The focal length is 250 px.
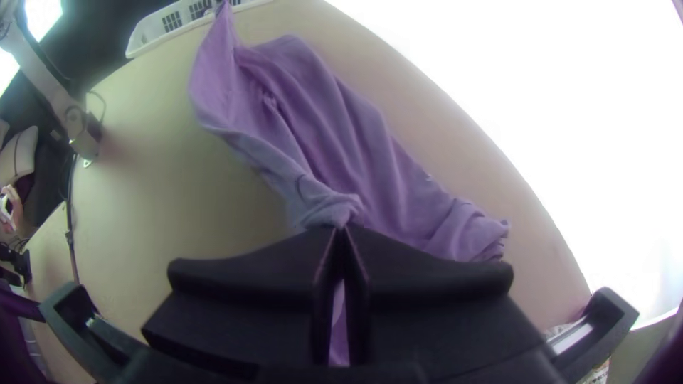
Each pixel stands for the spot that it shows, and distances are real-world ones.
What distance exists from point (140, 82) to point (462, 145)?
67.5 centimetres

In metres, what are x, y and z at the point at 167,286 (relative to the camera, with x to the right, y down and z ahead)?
(-0.219, 0.155, 0.218)

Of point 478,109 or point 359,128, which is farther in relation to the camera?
point 478,109

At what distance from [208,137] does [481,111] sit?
49.7 centimetres

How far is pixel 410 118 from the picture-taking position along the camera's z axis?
38.2cm

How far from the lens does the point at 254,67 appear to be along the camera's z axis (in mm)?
355

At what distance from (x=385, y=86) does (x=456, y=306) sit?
1.367 ft

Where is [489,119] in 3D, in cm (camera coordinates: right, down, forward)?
(29.4, -8.8, 41.8)

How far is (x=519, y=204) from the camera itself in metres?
0.32

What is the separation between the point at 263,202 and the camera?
0.29 metres

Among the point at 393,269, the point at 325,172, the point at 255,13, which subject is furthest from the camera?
the point at 255,13

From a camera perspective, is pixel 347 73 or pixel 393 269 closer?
pixel 393 269

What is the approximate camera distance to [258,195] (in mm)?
295

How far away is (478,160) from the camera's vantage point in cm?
35.2

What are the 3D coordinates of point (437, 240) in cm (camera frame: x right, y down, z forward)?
(10.2, 8.3, 24.0)

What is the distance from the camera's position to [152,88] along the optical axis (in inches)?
15.05

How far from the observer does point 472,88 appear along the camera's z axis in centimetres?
43.7

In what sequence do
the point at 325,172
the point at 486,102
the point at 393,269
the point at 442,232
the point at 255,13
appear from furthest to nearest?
the point at 255,13 > the point at 486,102 > the point at 325,172 > the point at 442,232 > the point at 393,269

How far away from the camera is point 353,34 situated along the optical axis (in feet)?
1.65

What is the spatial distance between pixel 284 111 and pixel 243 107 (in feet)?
0.19

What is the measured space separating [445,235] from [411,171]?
0.346 feet

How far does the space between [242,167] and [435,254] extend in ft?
0.86

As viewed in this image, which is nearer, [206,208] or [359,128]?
[206,208]
